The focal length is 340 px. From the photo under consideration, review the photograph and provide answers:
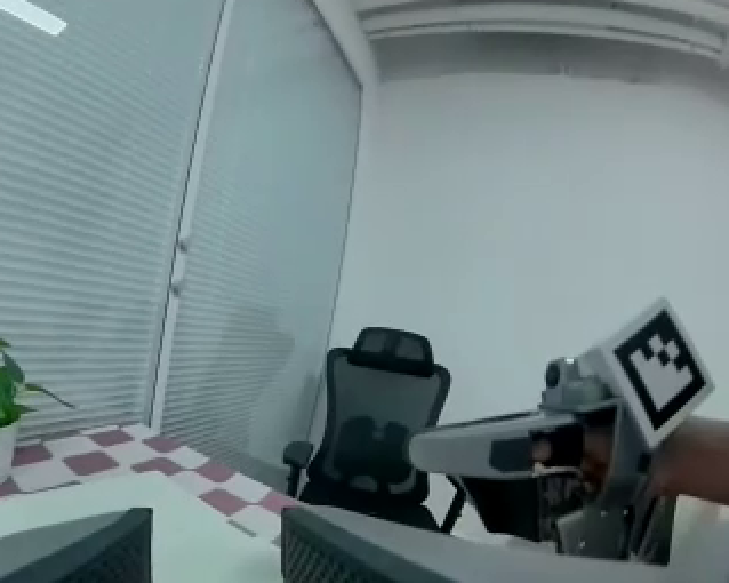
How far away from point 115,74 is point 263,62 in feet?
2.009

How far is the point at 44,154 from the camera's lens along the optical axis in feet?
1.350

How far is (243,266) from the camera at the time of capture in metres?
1.021

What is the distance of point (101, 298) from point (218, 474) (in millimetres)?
429

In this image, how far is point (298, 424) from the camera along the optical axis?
1618 millimetres

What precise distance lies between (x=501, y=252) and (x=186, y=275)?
155.0cm

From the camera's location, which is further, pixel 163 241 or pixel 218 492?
pixel 163 241

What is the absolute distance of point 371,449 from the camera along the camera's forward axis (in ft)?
4.649

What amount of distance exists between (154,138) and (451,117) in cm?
179.0

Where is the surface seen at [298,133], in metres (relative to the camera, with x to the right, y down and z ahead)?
(-0.220, -0.611, 1.295)

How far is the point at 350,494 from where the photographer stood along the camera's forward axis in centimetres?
133.9

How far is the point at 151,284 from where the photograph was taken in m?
0.686

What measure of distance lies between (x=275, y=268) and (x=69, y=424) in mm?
863

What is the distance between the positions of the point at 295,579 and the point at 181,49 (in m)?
1.018

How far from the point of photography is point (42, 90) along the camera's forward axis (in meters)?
0.389

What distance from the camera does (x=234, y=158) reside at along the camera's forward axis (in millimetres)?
934

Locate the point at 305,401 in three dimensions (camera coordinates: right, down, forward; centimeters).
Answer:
(-27.4, 54.6, 166.4)

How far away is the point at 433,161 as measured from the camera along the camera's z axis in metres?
1.982

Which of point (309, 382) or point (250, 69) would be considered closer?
point (250, 69)

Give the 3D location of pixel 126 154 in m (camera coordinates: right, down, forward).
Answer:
(-0.463, -0.311, 0.587)

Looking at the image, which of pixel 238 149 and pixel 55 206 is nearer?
pixel 55 206

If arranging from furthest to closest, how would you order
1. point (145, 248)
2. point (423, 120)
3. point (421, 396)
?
point (423, 120) > point (421, 396) > point (145, 248)

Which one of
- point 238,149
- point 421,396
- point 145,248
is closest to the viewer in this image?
point 145,248
